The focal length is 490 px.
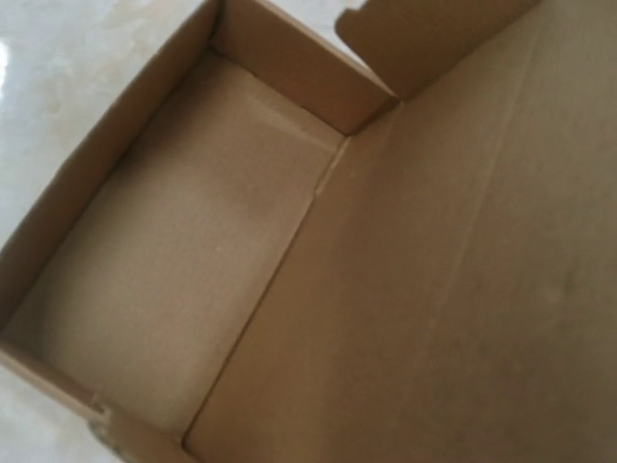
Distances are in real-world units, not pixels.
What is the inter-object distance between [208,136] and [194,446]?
0.14m

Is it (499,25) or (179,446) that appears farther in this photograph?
(179,446)

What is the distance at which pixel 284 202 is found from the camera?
0.24m

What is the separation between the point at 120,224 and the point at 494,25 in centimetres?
16.8

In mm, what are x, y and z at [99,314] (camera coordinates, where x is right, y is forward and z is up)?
(-85, 195, -35)

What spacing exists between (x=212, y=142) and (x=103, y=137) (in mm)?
63

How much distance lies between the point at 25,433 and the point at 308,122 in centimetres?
19.9

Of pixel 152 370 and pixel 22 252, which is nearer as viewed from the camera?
pixel 22 252

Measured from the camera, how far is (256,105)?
24.7cm

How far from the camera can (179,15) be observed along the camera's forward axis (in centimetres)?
24.5

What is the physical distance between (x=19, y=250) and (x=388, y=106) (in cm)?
16.3

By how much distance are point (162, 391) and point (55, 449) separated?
0.05m

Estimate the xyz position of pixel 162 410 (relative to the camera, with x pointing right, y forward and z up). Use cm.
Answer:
(-5.9, 19.4, -7.4)

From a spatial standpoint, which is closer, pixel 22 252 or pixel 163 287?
pixel 22 252

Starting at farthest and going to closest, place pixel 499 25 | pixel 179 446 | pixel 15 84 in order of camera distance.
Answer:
1. pixel 15 84
2. pixel 179 446
3. pixel 499 25

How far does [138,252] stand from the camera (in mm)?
207

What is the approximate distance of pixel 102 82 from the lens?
0.22m

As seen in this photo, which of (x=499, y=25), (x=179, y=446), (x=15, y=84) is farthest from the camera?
(x=15, y=84)

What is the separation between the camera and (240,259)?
224 millimetres

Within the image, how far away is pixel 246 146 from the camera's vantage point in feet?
0.79

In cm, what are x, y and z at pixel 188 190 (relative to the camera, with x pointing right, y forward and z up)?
(-5.3, 22.3, 1.9)

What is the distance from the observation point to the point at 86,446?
0.607 ft

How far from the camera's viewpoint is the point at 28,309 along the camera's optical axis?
185 millimetres
